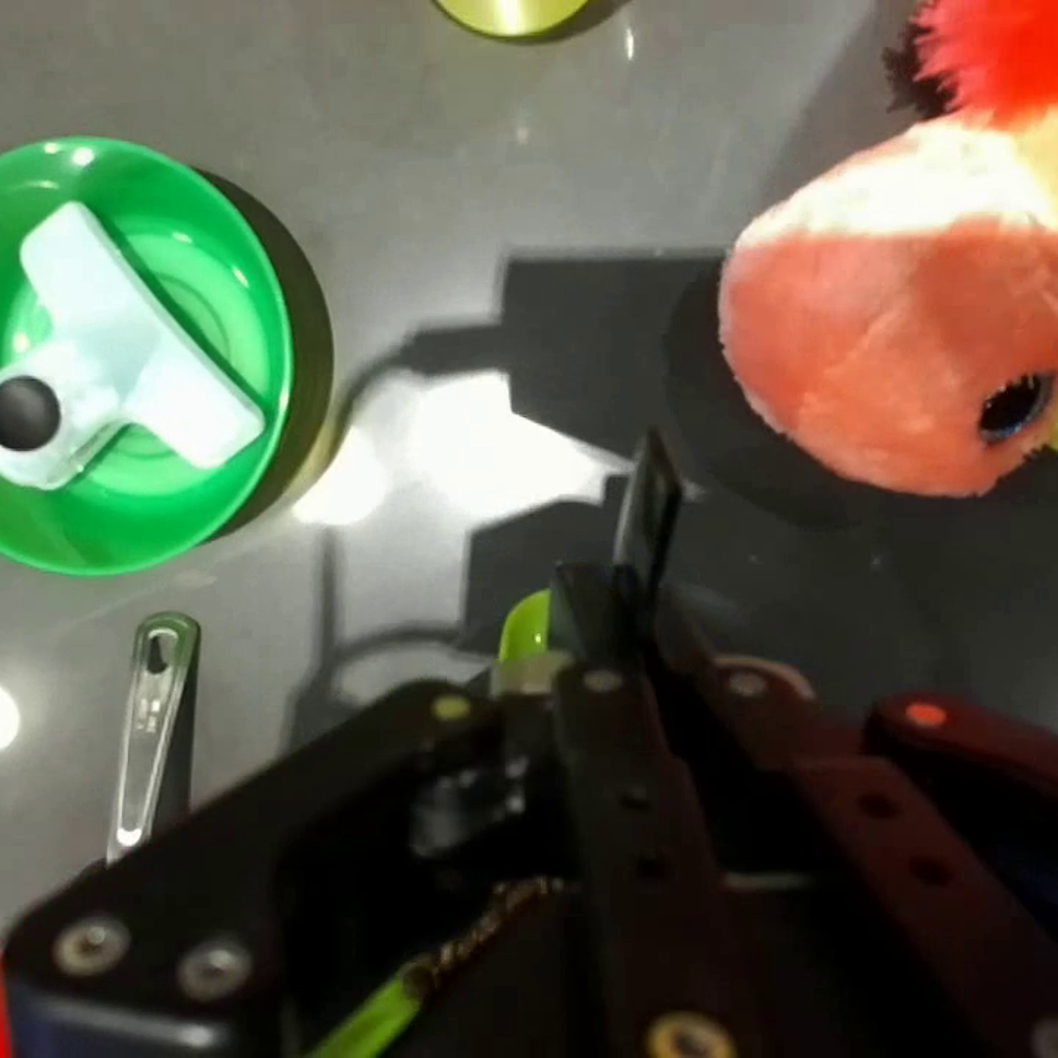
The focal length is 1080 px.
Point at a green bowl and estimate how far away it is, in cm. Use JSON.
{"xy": [146, 504], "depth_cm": 34.6}
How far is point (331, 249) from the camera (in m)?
0.335
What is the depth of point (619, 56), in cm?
31.5
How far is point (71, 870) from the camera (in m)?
0.376
